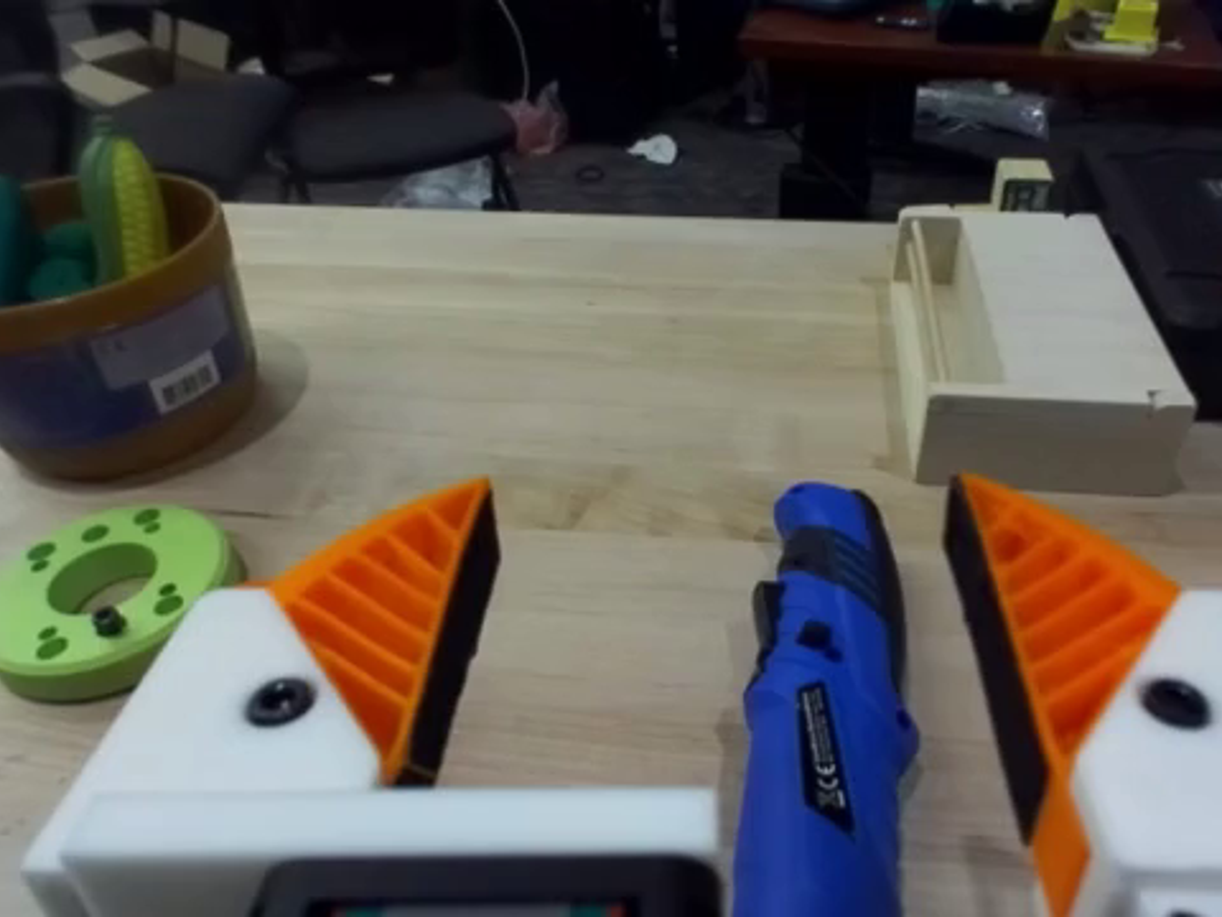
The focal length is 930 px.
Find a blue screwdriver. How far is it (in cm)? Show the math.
Location: (828, 689)
Endpoints: (744, 696), (906, 709)
Size in the image = sqrt((906 - 744)^2 + (709 - 696)^2) = 163 px
True size ≈ 5.2 cm
Distance from the camera = focal length * true size / size in the image = 930 * 5.2 / 163 = 29.7 cm
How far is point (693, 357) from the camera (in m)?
0.512
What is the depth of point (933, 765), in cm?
31.6
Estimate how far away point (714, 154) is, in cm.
298.2
